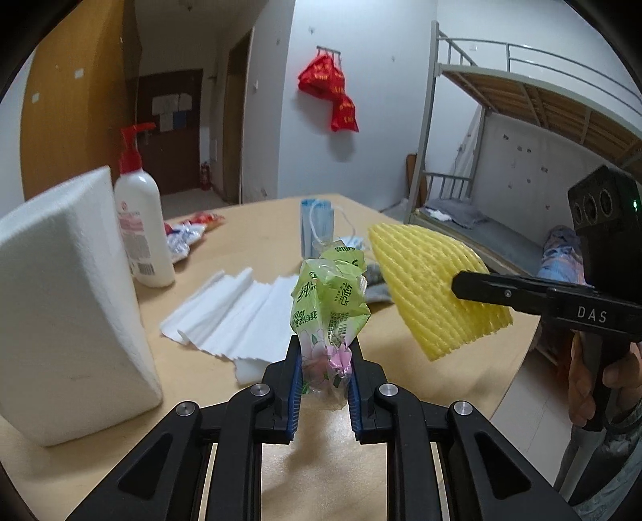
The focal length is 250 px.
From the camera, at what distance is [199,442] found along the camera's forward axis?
0.194 ft

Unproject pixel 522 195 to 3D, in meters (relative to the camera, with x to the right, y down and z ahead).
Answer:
(1.708, -0.714, 1.511)

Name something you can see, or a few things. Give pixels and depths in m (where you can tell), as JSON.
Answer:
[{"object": "white foam block", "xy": [68, 305]}, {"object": "crumpled green plastic tissue wrapper", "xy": [330, 299], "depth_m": 0.116}, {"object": "bunk bed", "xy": [528, 99]}]

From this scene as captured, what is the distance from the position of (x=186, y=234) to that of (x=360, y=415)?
375mm

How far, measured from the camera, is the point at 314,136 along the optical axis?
60.49 inches

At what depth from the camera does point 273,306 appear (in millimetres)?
243

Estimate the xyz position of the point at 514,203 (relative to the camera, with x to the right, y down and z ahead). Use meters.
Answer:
(1.669, -0.659, 1.595)

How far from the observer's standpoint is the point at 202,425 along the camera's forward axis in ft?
0.210

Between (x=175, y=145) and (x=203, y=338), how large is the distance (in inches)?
158.87

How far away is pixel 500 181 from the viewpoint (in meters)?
1.644

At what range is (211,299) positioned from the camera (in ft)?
0.805

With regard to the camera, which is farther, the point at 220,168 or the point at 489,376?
the point at 220,168

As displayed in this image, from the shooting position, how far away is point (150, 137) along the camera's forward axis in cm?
258.2

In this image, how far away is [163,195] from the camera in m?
3.156

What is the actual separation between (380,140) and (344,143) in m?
0.413

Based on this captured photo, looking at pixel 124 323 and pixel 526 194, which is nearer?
pixel 124 323

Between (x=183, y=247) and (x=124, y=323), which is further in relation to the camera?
(x=183, y=247)

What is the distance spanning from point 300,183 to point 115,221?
1.632 m
